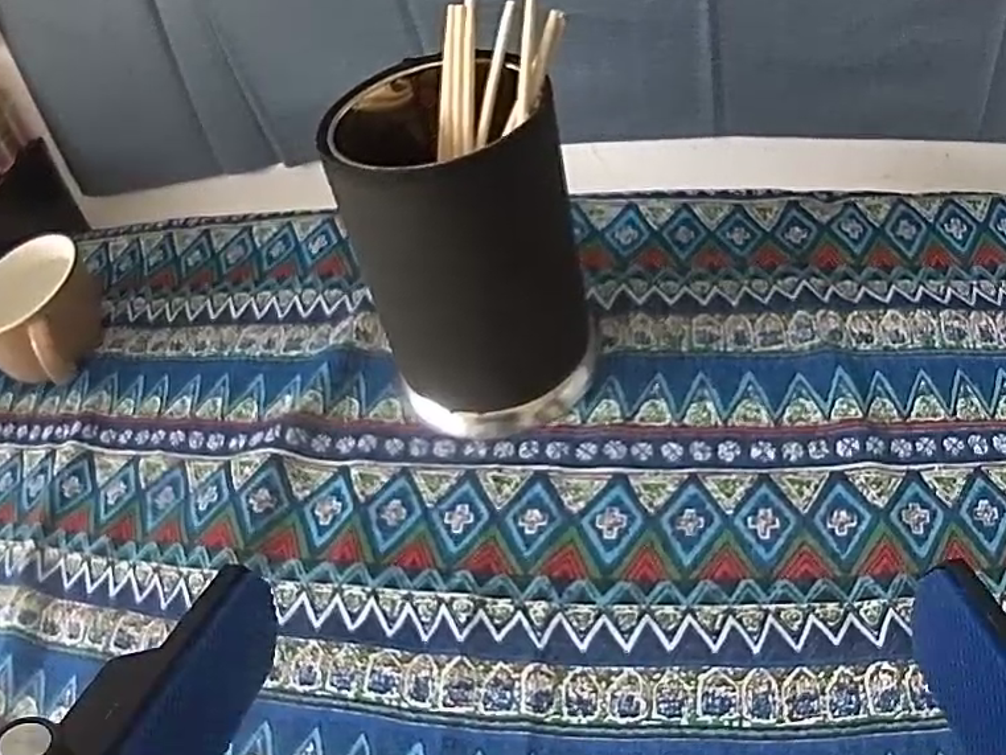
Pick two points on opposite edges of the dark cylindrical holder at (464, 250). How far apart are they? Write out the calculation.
True span ≈ 19.3 cm
Edge pixels: (425, 57), (488, 435)
Apparent span = sqrt((488 - 425)^2 + (435 - 57)^2) = 383 px
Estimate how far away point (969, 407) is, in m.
0.393
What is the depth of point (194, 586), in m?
0.368
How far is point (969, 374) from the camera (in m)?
0.408
